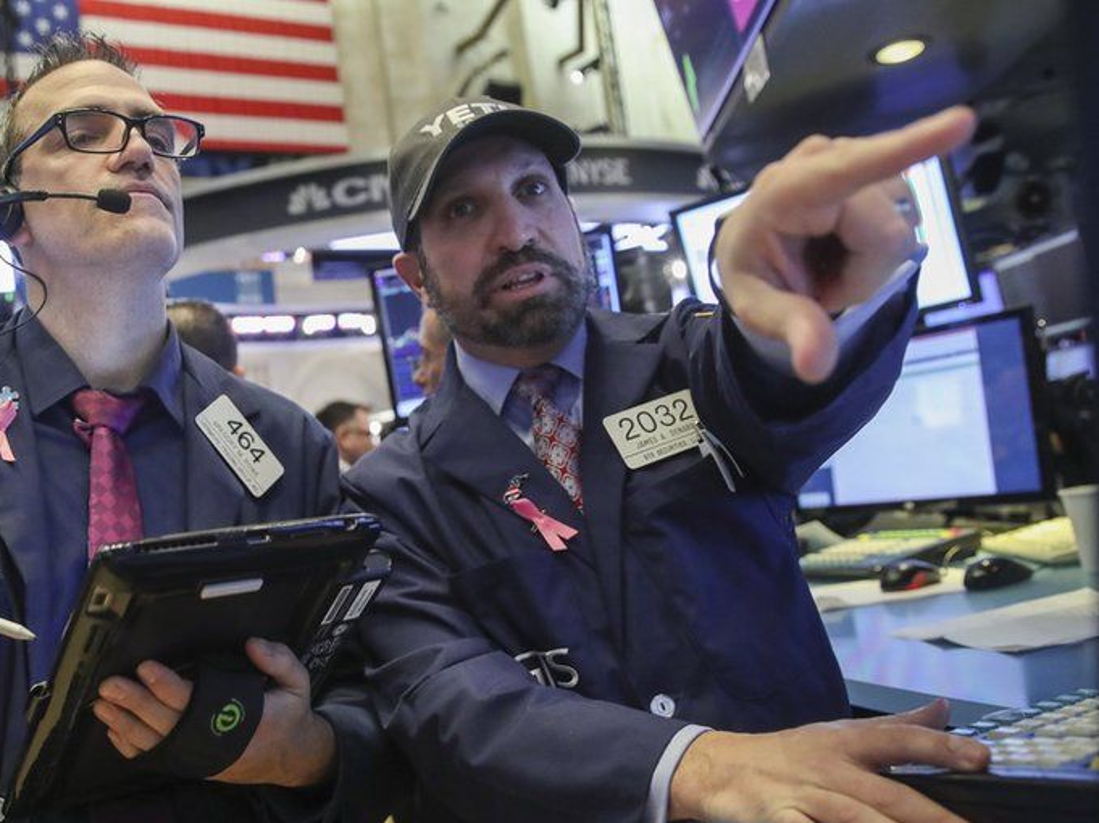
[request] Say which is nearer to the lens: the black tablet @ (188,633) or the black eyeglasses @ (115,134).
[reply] The black tablet
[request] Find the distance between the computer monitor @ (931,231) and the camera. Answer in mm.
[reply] 1834 mm
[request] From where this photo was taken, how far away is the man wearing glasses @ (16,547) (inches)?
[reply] 42.0 in
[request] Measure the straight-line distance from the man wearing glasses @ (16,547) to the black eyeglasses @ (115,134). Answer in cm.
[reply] 41.5 cm
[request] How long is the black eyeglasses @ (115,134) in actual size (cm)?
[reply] 18.7 cm
